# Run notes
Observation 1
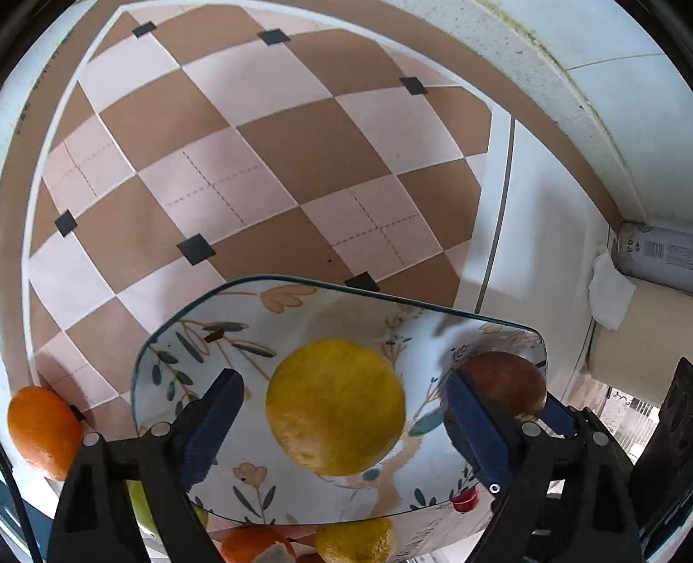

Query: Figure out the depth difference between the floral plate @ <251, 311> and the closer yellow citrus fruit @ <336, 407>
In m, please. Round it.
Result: Something like 0.02m.
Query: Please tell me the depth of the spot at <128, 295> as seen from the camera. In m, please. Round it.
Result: 0.10m or so.
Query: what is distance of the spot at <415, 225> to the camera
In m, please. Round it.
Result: I'd say 0.14m.
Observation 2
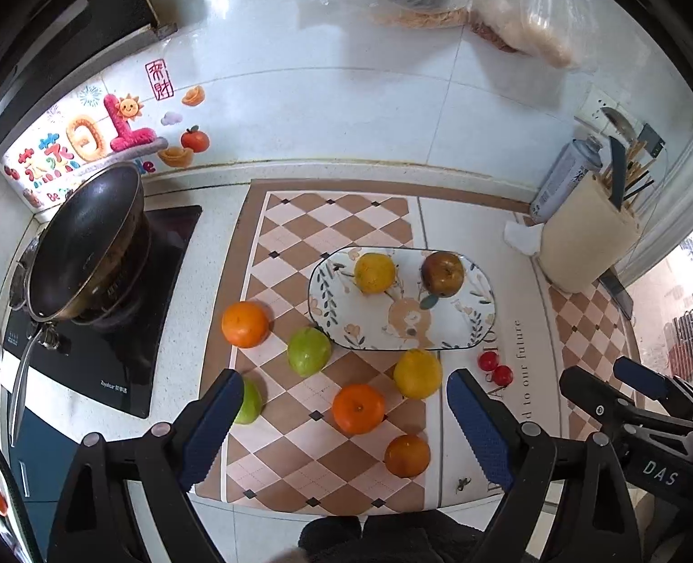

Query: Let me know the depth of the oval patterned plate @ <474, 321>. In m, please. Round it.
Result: The oval patterned plate @ <474, 321> sits about 0.38m away.
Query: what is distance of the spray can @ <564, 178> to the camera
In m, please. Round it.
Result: 0.39m, roughly.
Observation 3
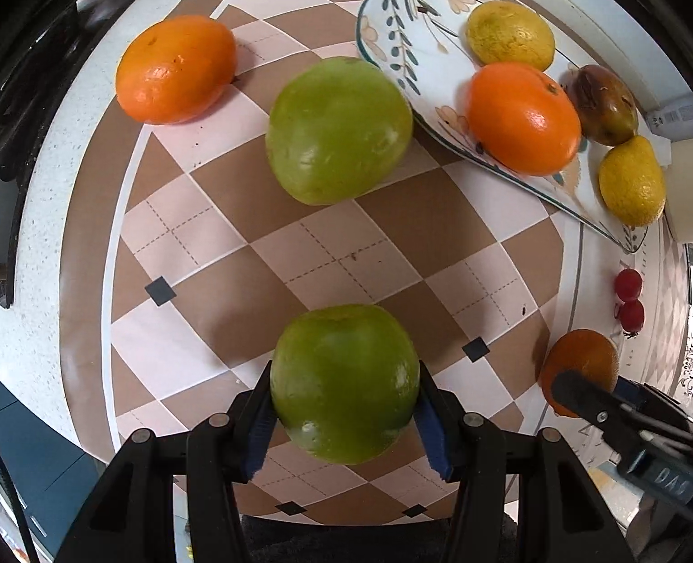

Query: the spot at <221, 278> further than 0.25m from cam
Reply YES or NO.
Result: NO
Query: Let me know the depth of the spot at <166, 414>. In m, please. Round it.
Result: I'd say 0.11m.
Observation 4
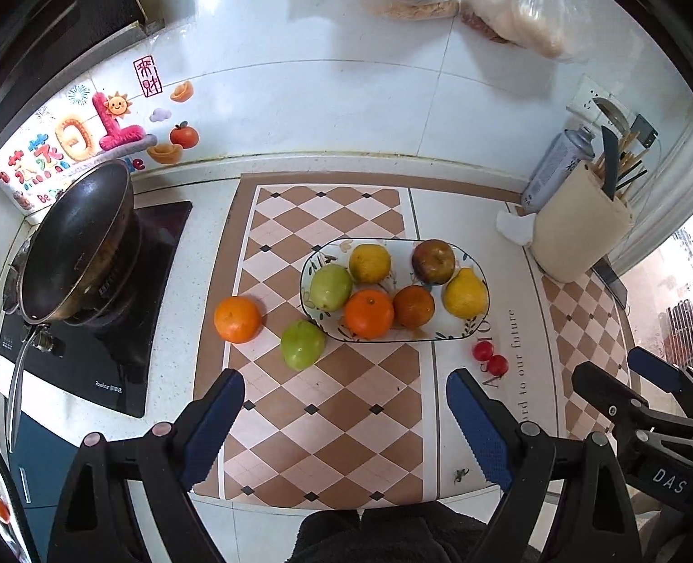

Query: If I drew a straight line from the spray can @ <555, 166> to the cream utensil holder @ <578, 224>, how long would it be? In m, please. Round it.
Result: Just about 0.14m.
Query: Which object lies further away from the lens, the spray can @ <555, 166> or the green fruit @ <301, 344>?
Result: That would be the spray can.
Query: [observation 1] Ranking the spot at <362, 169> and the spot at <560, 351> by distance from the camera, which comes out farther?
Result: The spot at <560, 351>, it's more distant.
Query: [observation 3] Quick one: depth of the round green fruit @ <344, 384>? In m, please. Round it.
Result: Approximately 0.07m.
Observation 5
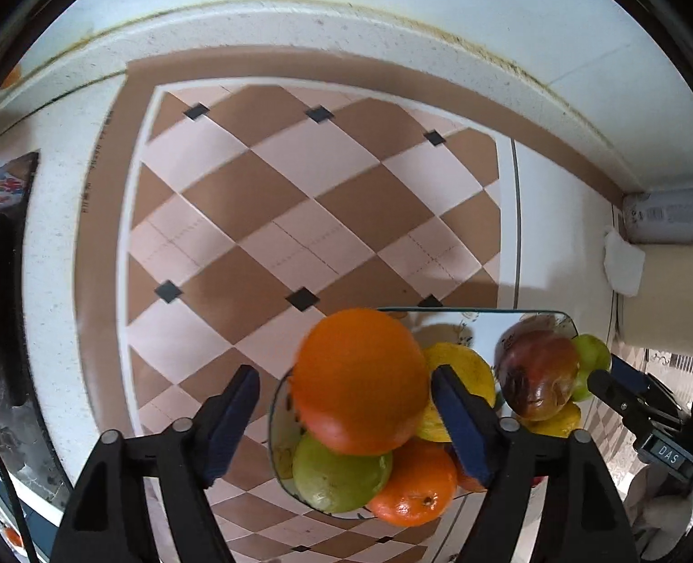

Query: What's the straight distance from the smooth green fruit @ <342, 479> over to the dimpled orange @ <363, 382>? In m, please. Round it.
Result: approx 0.06m
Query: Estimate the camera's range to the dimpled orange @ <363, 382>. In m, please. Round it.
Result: Around 0.09m.
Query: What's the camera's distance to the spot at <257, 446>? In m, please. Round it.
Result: Around 0.16m.
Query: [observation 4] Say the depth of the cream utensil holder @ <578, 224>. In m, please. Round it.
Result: I'd estimate 0.33m.
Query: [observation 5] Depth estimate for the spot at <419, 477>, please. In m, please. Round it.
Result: The depth is 0.13m.
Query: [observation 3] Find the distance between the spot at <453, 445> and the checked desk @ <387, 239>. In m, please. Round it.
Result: Somewhere around 0.09m.
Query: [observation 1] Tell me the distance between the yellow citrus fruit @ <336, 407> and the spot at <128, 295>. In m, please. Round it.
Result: About 0.11m.
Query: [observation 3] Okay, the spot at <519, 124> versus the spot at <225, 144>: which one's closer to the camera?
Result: The spot at <519, 124>, I think.
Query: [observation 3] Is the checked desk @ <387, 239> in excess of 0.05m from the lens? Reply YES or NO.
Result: YES
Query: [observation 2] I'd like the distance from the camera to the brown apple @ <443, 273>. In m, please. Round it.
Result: It's roughly 0.36m from the lens.
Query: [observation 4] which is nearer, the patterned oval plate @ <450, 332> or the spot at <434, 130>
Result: Pretty sure it's the patterned oval plate @ <450, 332>.
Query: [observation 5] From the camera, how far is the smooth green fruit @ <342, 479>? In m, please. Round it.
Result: It's about 0.11m away.
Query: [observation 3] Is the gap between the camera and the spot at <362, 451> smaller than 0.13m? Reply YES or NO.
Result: YES
